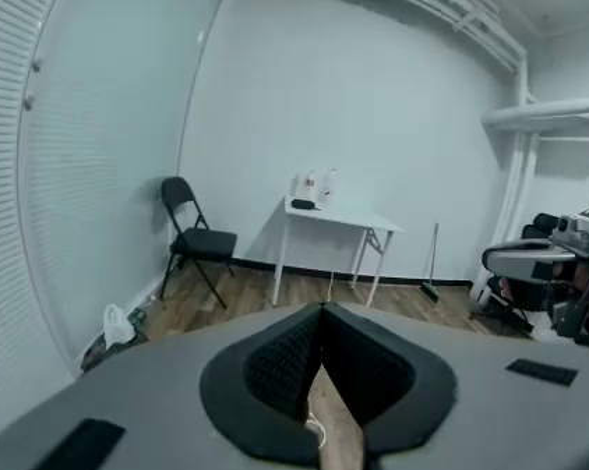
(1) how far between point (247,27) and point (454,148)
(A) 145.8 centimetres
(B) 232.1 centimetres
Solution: (B)
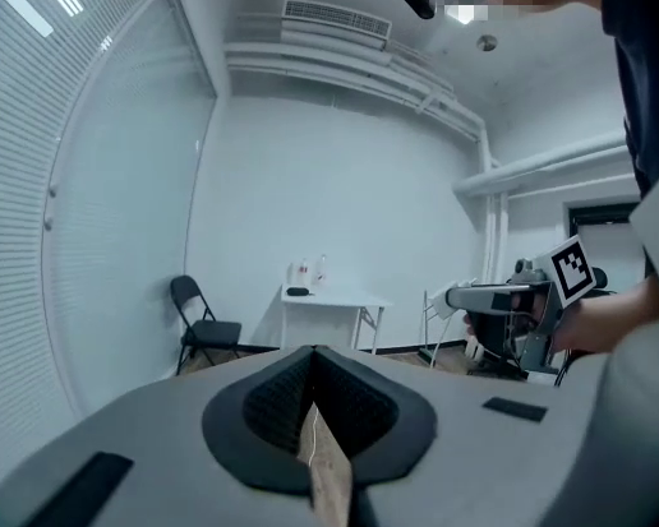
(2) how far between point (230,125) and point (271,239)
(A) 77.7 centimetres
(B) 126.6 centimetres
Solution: (B)
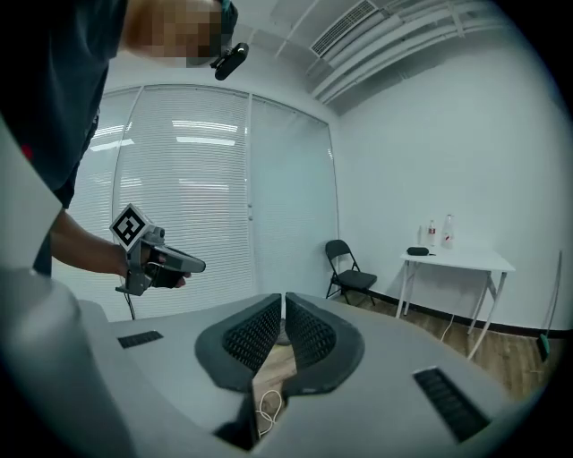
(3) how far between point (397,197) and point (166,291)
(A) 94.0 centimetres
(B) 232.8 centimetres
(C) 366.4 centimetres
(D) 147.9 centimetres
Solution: (B)
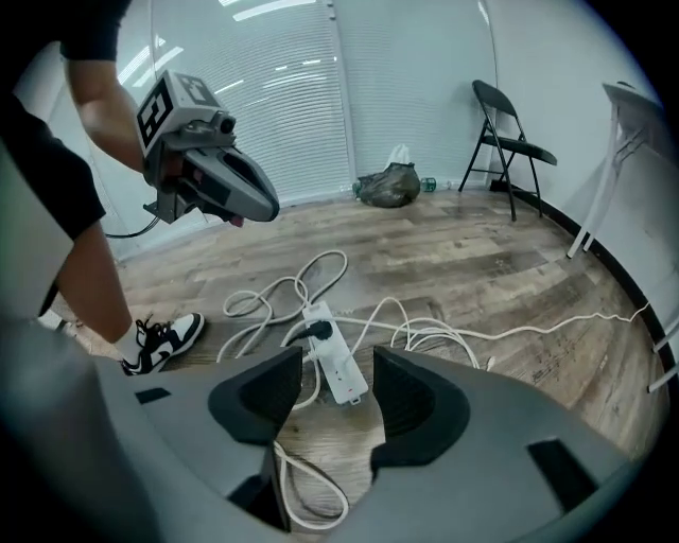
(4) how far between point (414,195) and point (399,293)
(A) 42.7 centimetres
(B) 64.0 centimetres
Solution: (B)
